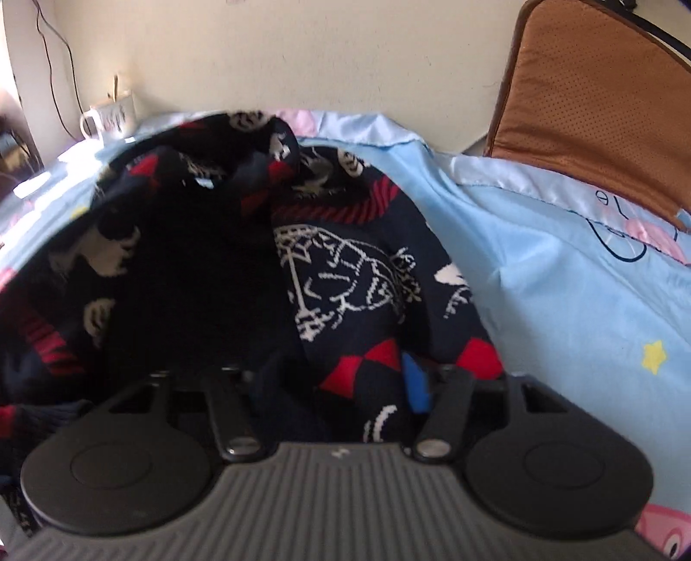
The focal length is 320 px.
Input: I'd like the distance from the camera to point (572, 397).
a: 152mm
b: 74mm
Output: a
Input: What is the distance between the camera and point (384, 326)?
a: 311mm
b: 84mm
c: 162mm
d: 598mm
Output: c
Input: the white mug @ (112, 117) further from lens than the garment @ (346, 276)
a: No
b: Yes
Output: b
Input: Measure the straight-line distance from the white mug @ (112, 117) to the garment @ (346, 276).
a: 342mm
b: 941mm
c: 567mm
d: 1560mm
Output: c
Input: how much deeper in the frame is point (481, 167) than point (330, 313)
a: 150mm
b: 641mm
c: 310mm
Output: a
